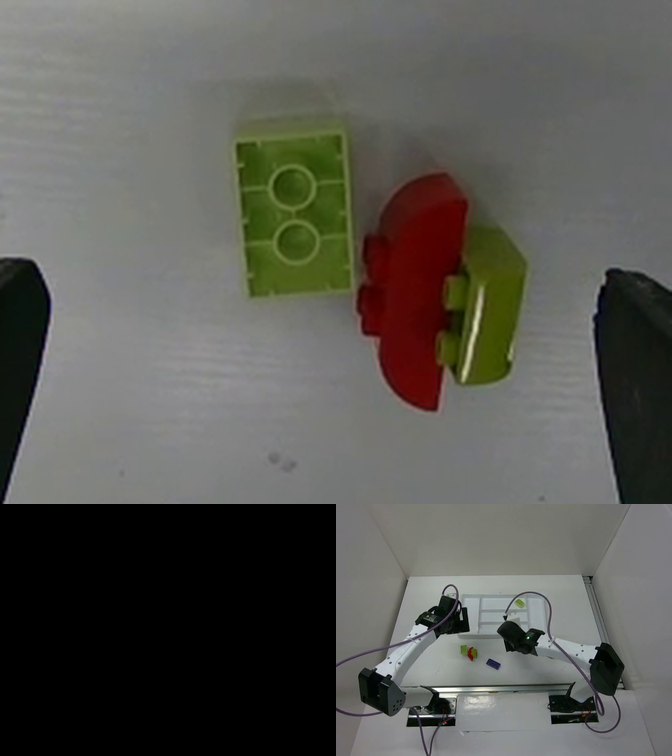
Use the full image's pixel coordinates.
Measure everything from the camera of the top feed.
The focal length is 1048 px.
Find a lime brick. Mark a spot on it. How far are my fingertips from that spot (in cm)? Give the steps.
Where the fingertips would meet: pixel (308, 288), depth ≈ 14.9 cm
Lime brick: pixel (294, 205), depth ≈ 28.9 cm
Ahead = object depth - fingertip depth = 28.9 - 14.9 = 14.0 cm
Right of the fingertips ≈ -1.0 cm
Down from the fingertips ≈ -0.7 cm
Straight-line distance = √(ahead² + right² + down²) = √(14.0² + (-1.0)² + (-0.7)²) = 14.1 cm
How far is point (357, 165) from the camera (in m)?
0.309
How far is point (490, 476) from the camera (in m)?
0.339
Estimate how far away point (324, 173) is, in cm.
29.0
